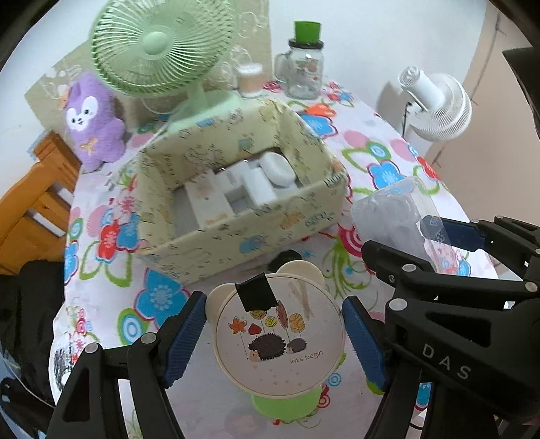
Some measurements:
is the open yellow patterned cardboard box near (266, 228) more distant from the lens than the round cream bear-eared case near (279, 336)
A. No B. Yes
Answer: B.
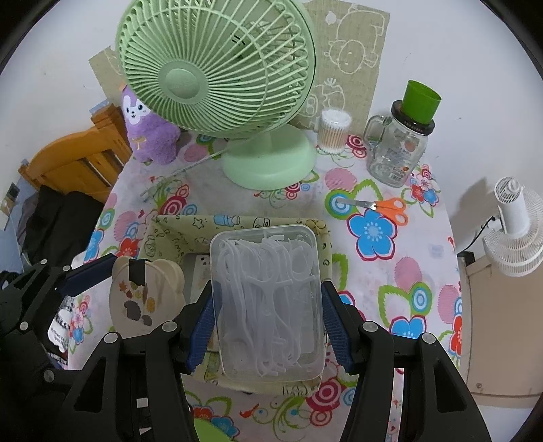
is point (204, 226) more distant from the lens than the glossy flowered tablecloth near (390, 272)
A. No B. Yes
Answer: A.
